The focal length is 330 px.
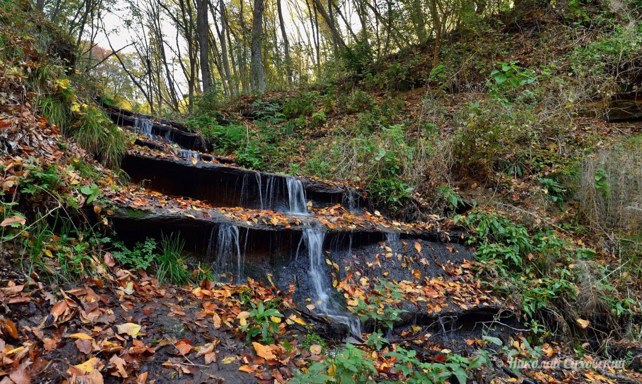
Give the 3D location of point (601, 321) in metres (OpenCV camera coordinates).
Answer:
(4.20, 1.93, 4.94)

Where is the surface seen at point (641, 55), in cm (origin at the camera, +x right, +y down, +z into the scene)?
(769, -328, 792)

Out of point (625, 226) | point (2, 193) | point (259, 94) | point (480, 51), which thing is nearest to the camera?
point (2, 193)

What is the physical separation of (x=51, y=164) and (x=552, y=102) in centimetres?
978

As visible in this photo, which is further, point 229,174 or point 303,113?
point 303,113

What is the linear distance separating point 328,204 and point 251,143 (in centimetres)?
360

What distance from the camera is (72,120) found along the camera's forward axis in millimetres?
5250

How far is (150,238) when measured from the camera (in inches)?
168

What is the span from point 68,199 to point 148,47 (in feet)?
77.7

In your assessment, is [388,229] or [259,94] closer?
[388,229]

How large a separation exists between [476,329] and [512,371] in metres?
1.15

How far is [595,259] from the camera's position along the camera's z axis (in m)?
5.54

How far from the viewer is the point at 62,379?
7.18ft

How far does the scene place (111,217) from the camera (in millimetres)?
3900

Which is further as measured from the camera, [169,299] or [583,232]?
[583,232]

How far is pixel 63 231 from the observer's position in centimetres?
350

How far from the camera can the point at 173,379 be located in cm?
250

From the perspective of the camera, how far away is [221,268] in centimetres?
467

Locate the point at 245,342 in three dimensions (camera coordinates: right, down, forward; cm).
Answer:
(-71, 140, 308)

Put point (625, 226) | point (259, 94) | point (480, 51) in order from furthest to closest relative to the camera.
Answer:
1. point (259, 94)
2. point (480, 51)
3. point (625, 226)

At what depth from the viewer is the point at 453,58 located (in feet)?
34.1

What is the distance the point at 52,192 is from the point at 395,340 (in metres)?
4.19

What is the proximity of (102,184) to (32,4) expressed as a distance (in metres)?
6.07
